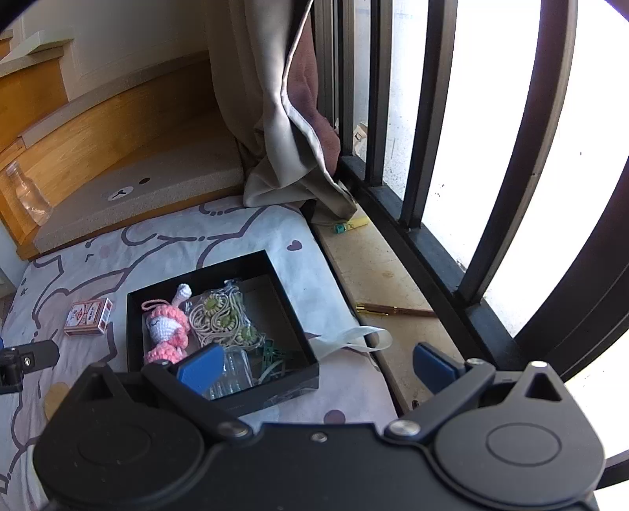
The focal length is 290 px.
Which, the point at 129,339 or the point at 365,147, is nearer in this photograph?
the point at 129,339

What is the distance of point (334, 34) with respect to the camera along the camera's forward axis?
0.495 metres

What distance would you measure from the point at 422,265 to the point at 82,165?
0.844 metres

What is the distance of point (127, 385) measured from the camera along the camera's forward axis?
7.0cm

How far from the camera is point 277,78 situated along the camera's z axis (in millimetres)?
384

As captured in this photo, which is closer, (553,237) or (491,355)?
(553,237)

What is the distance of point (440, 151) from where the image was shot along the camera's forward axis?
32.8 centimetres

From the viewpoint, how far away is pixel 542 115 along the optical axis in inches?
5.92

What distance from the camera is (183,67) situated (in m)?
0.676

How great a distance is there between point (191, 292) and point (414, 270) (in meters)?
0.299

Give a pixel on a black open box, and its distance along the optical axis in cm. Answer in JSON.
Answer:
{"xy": [133, 314], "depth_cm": 31.0}

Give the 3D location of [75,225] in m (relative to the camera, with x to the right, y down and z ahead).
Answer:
(-0.534, -0.100, 0.460)

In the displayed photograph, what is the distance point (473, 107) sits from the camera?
249 millimetres

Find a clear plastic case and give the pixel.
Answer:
(232,373)

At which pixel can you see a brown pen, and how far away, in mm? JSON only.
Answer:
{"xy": [397, 310], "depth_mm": 442}

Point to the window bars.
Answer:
(432, 117)

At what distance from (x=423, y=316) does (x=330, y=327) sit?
15.9cm

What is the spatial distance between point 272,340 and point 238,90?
0.578 metres

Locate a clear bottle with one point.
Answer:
(28,194)

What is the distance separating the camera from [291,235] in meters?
0.499

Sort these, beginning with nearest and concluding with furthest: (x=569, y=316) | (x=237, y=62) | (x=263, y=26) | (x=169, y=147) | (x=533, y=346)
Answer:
1. (x=569, y=316)
2. (x=533, y=346)
3. (x=263, y=26)
4. (x=237, y=62)
5. (x=169, y=147)

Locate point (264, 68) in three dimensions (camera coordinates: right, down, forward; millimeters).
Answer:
(-90, -324, 377)

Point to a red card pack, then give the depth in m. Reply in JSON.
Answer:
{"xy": [89, 316], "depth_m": 0.348}
